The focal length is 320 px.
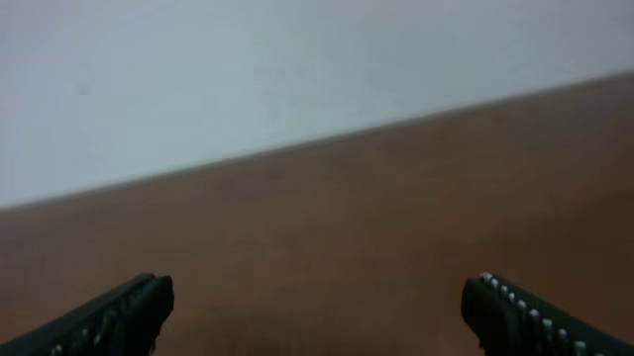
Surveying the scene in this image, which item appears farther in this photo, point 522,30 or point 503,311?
point 522,30

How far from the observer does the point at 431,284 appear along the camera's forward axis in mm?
302

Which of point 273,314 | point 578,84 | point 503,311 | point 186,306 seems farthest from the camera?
point 578,84

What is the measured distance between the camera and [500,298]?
0.268 ft

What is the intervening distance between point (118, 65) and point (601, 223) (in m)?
0.672

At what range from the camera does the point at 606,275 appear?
0.286m

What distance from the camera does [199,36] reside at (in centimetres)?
50.3

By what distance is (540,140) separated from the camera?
0.525m

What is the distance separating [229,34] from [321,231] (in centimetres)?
35.1

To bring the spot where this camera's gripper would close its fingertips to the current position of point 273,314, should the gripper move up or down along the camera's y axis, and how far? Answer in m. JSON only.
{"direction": "down", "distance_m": 0.091}

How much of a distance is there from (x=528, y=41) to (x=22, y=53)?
0.876m

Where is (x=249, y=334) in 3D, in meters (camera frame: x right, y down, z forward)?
(-0.061, 0.136, 0.278)

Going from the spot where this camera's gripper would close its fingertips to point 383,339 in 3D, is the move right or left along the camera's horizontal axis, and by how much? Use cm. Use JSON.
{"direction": "right", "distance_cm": 5.3}

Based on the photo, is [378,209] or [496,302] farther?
[378,209]

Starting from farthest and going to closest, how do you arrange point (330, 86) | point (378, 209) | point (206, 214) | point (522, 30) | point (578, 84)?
point (578, 84) → point (522, 30) → point (330, 86) → point (206, 214) → point (378, 209)

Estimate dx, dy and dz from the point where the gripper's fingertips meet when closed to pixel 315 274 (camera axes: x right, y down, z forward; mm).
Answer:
(-3, 65, 236)

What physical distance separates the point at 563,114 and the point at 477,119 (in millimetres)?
153

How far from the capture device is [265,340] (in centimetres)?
27.1

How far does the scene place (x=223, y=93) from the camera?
1.793 feet

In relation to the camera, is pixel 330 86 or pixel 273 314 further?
pixel 330 86

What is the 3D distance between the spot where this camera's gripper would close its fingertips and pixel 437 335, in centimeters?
20.9

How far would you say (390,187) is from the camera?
1.501ft

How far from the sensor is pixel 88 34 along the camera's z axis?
0.469 m

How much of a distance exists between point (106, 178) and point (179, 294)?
351mm

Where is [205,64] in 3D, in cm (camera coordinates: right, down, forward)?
(-18.6, -18.5, 52.1)

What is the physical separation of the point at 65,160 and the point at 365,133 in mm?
531

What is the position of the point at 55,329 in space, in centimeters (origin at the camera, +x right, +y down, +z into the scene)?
(-5.0, 2.9, 6.1)
